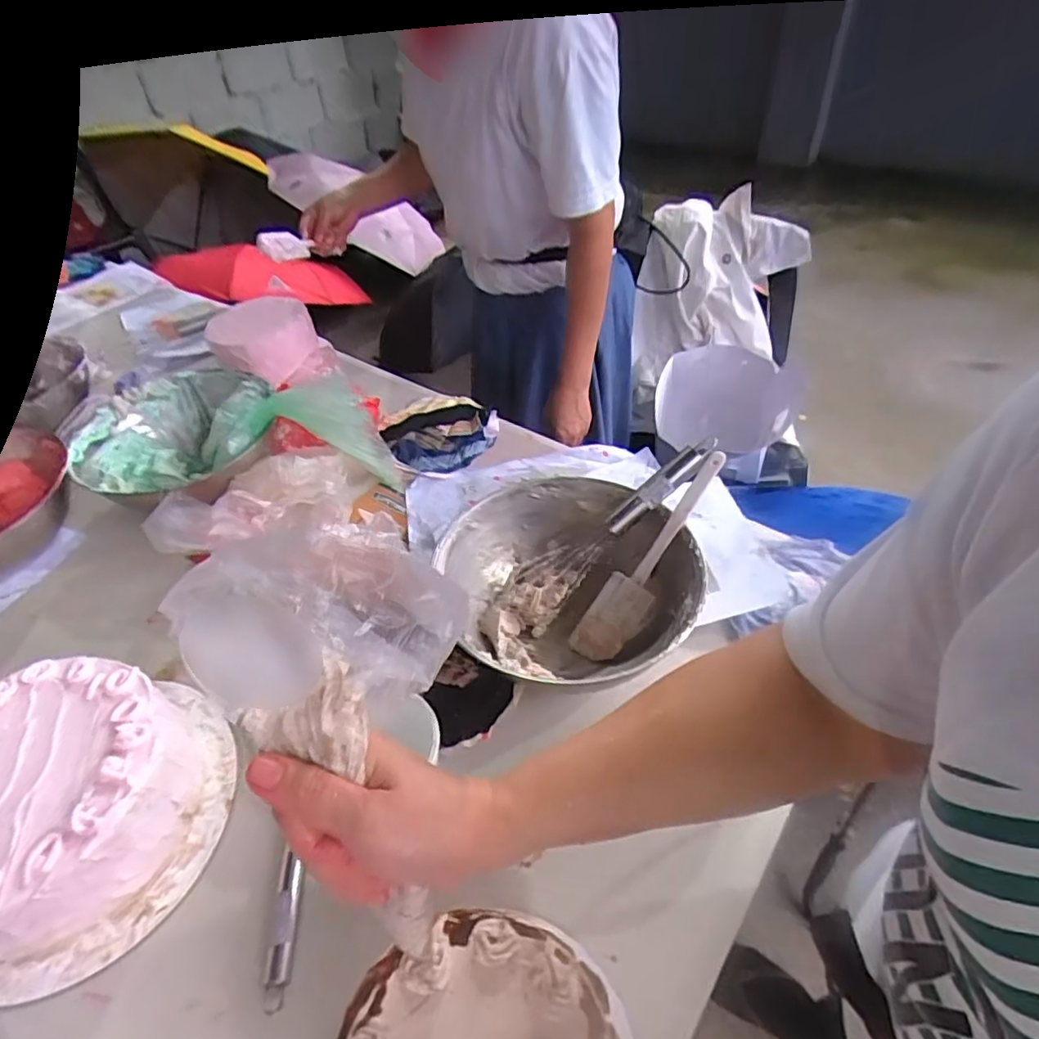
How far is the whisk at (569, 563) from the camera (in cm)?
61.3
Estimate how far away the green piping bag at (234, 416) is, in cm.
78.5
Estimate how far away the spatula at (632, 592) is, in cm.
59.3
